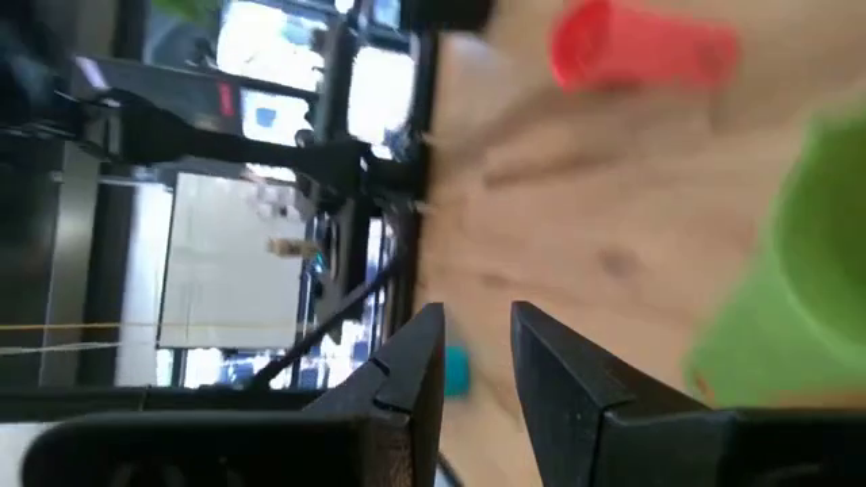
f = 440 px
When packing items in order from the camera's right side to its left side, would the gripper be packed before the green cup at <780, 349>?
no
Which one, the red cup at <620, 45> or the green cup at <780, 349>, is not the rightmost of the two?
the red cup
